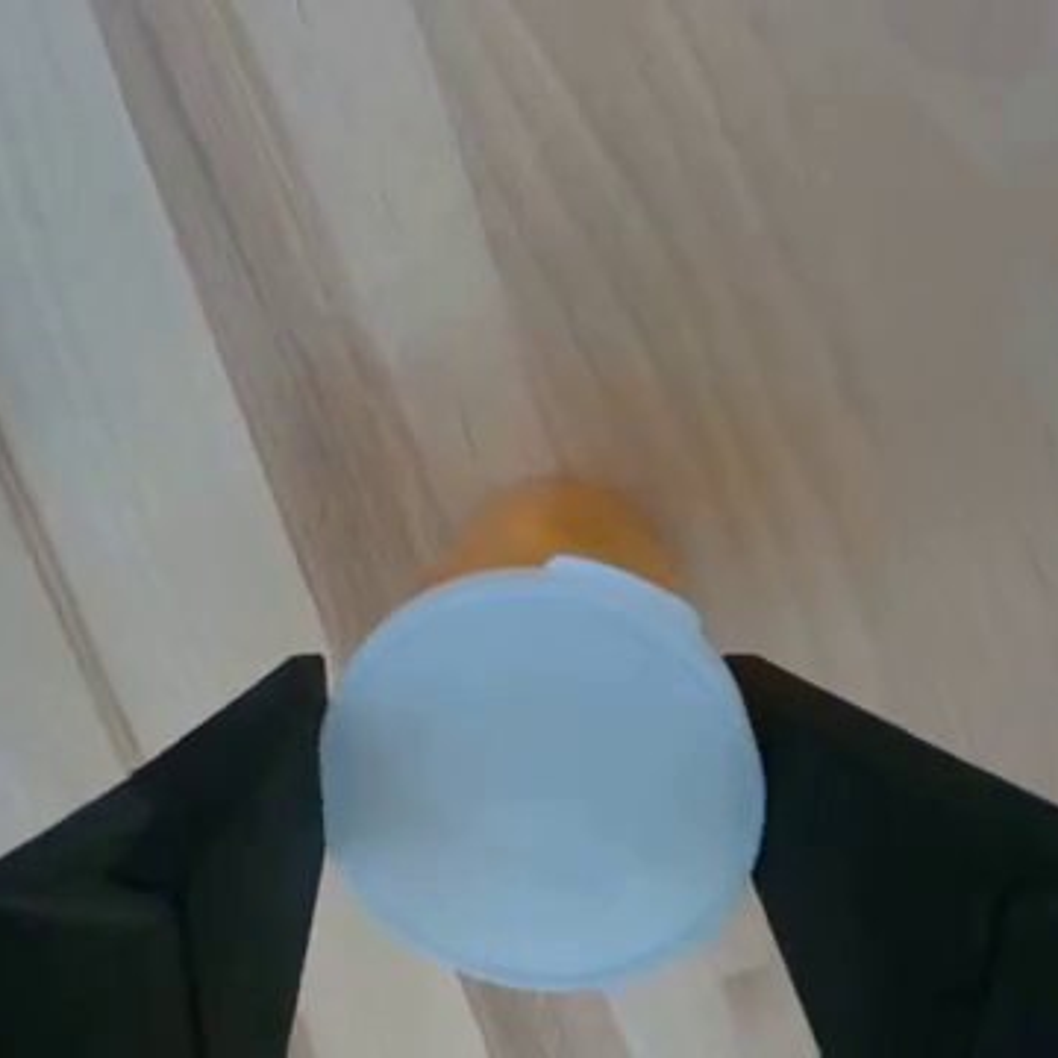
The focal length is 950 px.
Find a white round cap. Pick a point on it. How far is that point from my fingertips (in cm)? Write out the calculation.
Where the fingertips would meet: pixel (533, 703), depth: about 11.0 cm
White round cap: pixel (542, 771), depth: about 9.6 cm
Ahead = object depth - fingertip depth = 9.6 - 11.0 = -1.4 cm
Right of the fingertips: about 0.0 cm
Down from the fingertips: about 0.5 cm
Distance = sqrt(ahead^2 + right^2 + down^2) = sqrt((-1.4)^2 + 0.0^2 + 0.5^2) = 1.5 cm
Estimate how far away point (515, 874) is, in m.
0.10
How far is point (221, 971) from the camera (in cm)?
6.9
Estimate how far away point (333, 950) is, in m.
0.18
